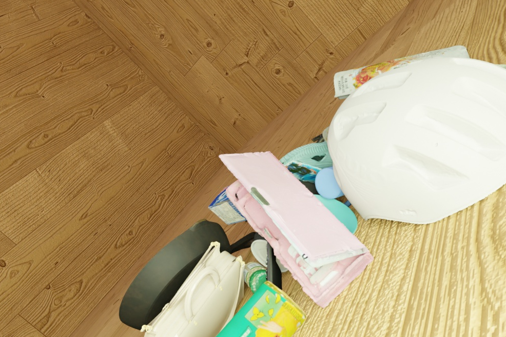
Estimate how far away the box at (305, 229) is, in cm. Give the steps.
Edge pixels: (221, 154), (347, 285)
True span ≈ 23.0 cm
Span in pixels = √((347 − 221)² + (285 − 154)²) = 182 px
Focal length ≈ 470 px
Distance from the camera = focal length × true span ÷ span in pixels = 470 × 23.0 ÷ 182 = 59.4 cm
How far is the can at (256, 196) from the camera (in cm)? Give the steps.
Edge pixels: (251, 189), (317, 268)
True span ≈ 17.0 cm
Span in pixels = √((317 − 251)² + (268 − 189)²) = 103 px
Distance from the camera = focal length × true span ÷ span in pixels = 470 × 17.0 ÷ 103 = 77.6 cm
